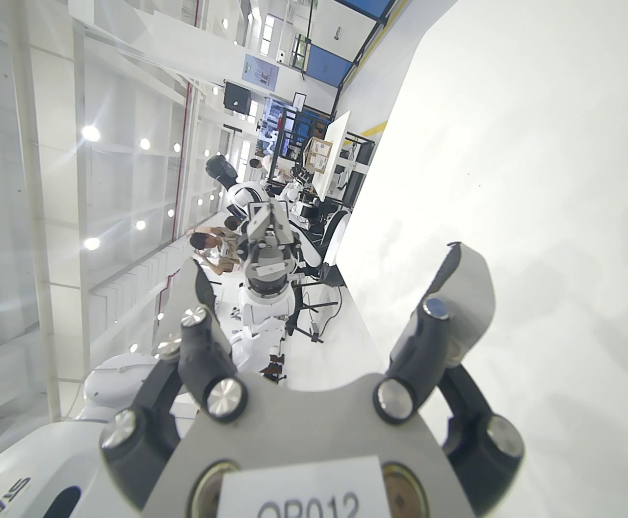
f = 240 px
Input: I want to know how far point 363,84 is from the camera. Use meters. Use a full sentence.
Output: In camera coordinates, point 363,84 has a depth of 3.196 m.
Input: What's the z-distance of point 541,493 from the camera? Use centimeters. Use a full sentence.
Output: The distance between the lens and point 541,493 is 14.1 cm.
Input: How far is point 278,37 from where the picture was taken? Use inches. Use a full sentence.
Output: In camera coordinates, point 278,37 has a depth of 184.9 in.
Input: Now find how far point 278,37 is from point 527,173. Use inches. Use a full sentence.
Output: The actual distance between point 527,173 and point 278,37 is close to 251.5 in.
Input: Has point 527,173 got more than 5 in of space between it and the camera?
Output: yes
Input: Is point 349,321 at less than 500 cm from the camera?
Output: yes
